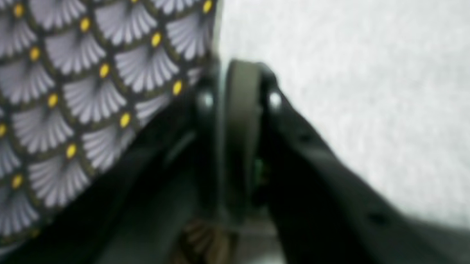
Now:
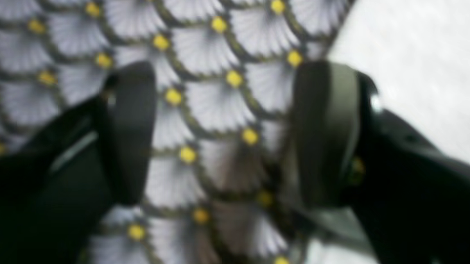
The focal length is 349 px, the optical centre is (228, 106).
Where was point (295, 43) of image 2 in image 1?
[176, 72]
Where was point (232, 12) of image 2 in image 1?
[116, 57]
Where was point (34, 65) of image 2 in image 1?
out of view
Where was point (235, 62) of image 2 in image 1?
[124, 103]
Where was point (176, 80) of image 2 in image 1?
[72, 134]
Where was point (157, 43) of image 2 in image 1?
[50, 102]
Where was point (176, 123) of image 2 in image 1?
[78, 176]
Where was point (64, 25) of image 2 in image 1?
out of view
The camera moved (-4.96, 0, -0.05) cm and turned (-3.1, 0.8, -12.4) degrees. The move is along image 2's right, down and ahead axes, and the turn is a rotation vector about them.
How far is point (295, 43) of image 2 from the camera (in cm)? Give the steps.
In image 1: (176, 72)
Lens distortion: small
With the camera's turn undone = (176, 72) rotated by (3.1, -0.8, 12.4) degrees = (181, 42)
Parallax in x = 181 − 295 = -114 px
Pixels from centre = 181 − 228 = -47 px
Depth = (focal length × move right − pixels from centre × move ahead) / parallax = (349 × (-4.96) − (-47) × (-0.05)) / (-114) = (-1731.04 − 2.35) / (-114) = -1733.39 / (-114) = 15.2 cm
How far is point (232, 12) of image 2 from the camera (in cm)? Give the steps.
In image 1: (116, 57)
Lens distortion: small
With the camera's turn undone = (116, 57) rotated by (3.1, -0.8, 12.4) degrees = (125, 14)
Parallax in x = 125 − 232 = -107 px
Pixels from centre = 125 − 228 = -103 px
Depth = (focal length × move right − pixels from centre × move ahead) / parallax = (349 × (-4.96) − (-103) × (-0.05)) / (-107) = (-1731.04 − 5.15) / (-107) = -1736.19 / (-107) = 16.2 cm
